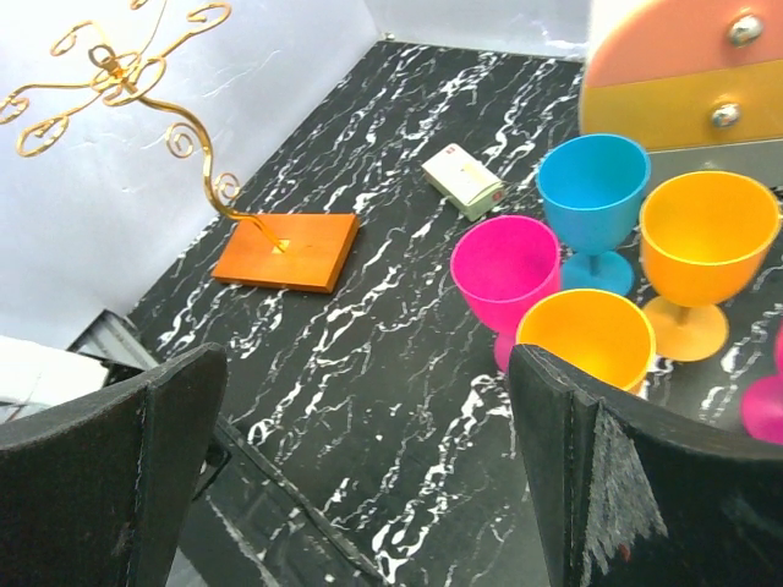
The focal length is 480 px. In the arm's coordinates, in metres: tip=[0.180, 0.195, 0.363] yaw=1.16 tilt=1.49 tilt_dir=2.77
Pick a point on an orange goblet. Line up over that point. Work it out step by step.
Orange goblet: pixel (711, 223)
Spot straight below the gripper: (529, 528)
Gap right in the picture ≈ 0.189 m
Gap up in the picture ≈ 0.183 m
Picture right, in the arm's axes = (cos(yaw), sin(yaw)) = (cos(1.16), sin(1.16)) = (0.399, 0.917)
Picture up, in the arm's axes = (-sin(yaw), cos(yaw)) = (-0.917, 0.399)
Move = gap right × picture right + gap up × picture up = 0.189 × (0.399, 0.917) + 0.183 × (-0.917, 0.399) = (-0.092, 0.246) m
New position = tip + move = (0.180, 0.195) + (-0.092, 0.246) = (0.088, 0.441) m
Length of the move = √((-0.092)² + 0.246²) = 0.263 m
Lined up before the move (within 0.02 m)? 0.263 ≥ 0.02, so no
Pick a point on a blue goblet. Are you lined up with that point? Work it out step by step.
Blue goblet: pixel (591, 182)
Spot straight below the gripper: (529, 528)
Gap right in the picture ≈ 0.117 m
Gap up in the picture ≈ 0.257 m
Picture right, in the arm's axes = (cos(yaw), sin(yaw)) = (cos(1.16), sin(1.16)) = (0.399, 0.917)
Picture up, in the arm's axes = (-sin(yaw), cos(yaw)) = (-0.917, 0.399)
Move = gap right × picture right + gap up × picture up = 0.117 × (0.399, 0.917) + 0.257 × (-0.917, 0.399) = (-0.189, 0.210) m
New position = tip + move = (0.180, 0.195) + (-0.189, 0.210) = (-0.009, 0.405) m
Length of the move = √((-0.189)² + 0.210²) = 0.283 m
Lined up (within 0.02 m)? 0.283 ≥ 0.02, so no
